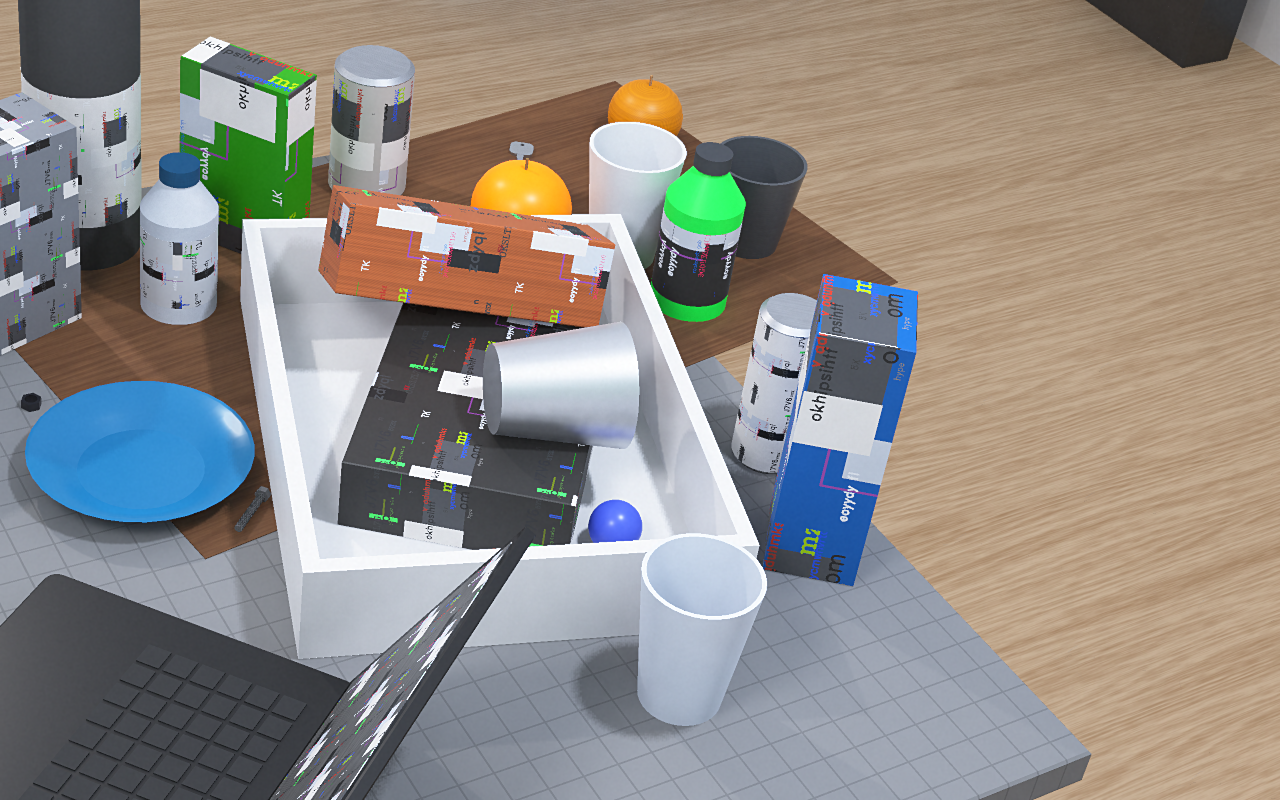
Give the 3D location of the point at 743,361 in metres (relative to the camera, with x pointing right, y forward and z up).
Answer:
(0.162, 3.275, 0.060)

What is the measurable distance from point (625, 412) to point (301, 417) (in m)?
0.26

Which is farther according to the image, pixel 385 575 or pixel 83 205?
pixel 83 205

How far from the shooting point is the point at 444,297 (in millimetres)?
1536

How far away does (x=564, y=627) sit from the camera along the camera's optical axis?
139.0cm

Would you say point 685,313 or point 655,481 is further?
point 685,313

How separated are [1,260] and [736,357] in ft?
6.16

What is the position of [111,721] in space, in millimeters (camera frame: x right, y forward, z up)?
(-320, 1269, -195)

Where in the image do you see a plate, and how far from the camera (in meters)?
(139, 451), 1.483 meters

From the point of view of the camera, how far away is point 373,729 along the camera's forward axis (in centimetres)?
110.7

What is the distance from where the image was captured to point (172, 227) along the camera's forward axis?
1.56 meters

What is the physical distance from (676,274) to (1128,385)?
184.4 cm

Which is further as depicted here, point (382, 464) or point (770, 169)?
point (770, 169)

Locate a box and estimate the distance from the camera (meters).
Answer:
(841, 428), 1.400 meters

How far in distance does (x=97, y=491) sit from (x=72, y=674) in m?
0.18

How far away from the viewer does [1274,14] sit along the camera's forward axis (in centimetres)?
436.4

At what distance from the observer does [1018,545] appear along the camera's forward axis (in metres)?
3.01

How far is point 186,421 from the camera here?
1.51m

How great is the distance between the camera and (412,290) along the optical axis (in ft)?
5.01
